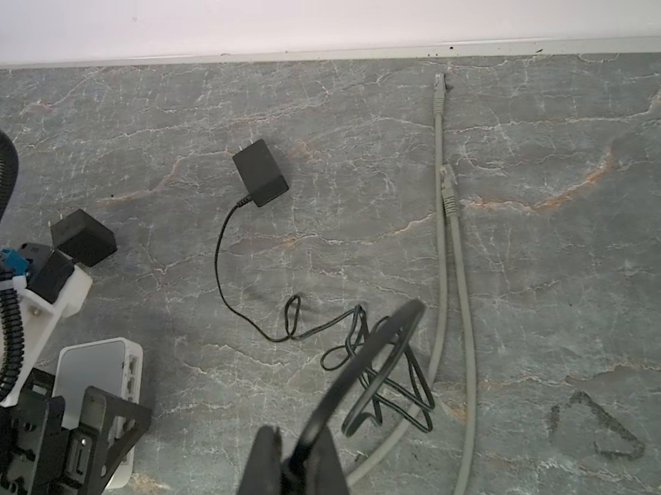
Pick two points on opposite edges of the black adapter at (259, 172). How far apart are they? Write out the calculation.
Actual span ≈ 5.5 cm
Edge pixels: (245, 147), (273, 198)
Span in pixels = √((273 - 245)² + (198 - 147)²) = 58 px
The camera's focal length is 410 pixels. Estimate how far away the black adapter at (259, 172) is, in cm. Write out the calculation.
Distance from the camera = focal length · actual span / span in pixels = 410 · 5.5 / 58 = 38.9 cm
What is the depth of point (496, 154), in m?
0.35
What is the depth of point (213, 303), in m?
0.36
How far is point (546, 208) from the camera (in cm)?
31.9
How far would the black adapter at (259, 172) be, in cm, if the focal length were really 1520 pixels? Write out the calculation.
Distance from the camera = focal length · actual span / span in pixels = 1520 · 5.5 / 58 = 144.1 cm
